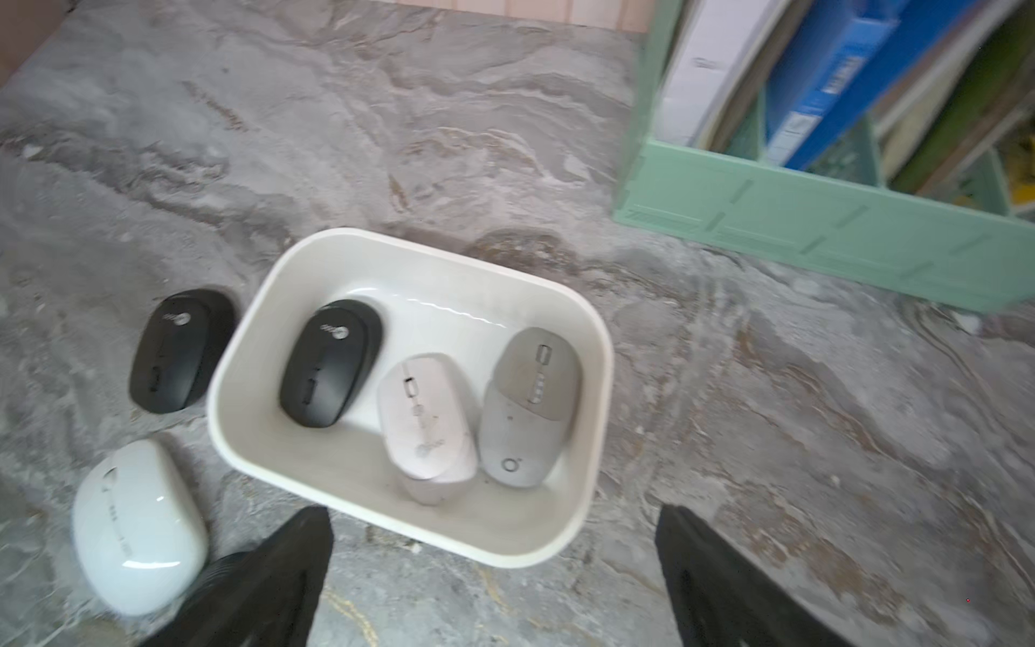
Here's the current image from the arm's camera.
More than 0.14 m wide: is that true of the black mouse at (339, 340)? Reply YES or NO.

NO

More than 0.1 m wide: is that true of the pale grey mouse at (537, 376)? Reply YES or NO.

NO

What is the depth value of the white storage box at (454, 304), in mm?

Along the camera's viewing axis, the white storage box at (454, 304) is 318 mm out.

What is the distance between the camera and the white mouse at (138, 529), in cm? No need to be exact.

From the lens, the white mouse at (138, 529) is about 25 cm away.

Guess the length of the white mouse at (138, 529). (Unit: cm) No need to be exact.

From one end to the other, the white mouse at (138, 529) is roughly 11 cm.

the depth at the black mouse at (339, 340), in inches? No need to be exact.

In this image, the depth of the black mouse at (339, 340) is roughly 11 in.

